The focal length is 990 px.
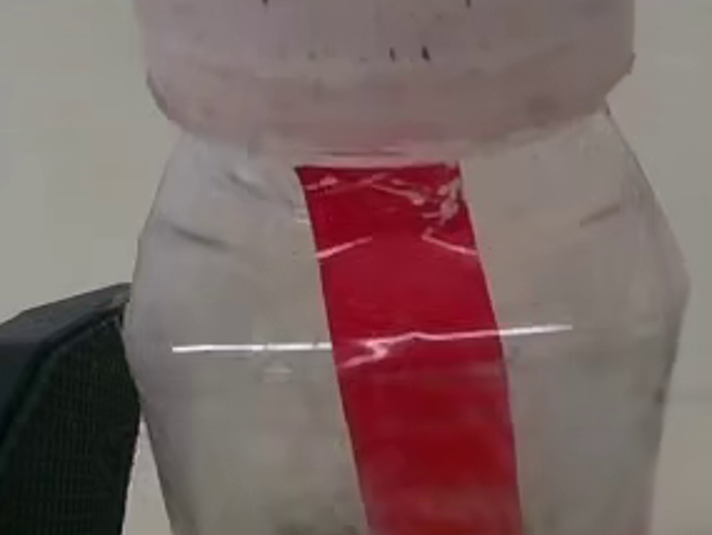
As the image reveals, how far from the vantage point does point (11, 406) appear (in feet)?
0.233

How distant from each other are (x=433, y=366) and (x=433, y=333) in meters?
0.010

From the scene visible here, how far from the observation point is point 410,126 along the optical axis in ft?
0.221

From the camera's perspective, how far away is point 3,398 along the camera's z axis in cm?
7.2

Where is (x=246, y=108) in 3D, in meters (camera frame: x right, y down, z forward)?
(-0.007, -0.011, 0.066)

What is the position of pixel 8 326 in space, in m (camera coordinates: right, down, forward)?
(-0.029, 0.005, 0.083)

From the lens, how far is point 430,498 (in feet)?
0.267

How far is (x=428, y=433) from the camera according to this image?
0.079 metres

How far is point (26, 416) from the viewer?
0.071 meters

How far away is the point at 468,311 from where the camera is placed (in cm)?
6.5

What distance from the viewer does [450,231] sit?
6.4 cm

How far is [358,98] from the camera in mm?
65

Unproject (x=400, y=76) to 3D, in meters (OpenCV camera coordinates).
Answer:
(0.003, -0.013, 0.066)
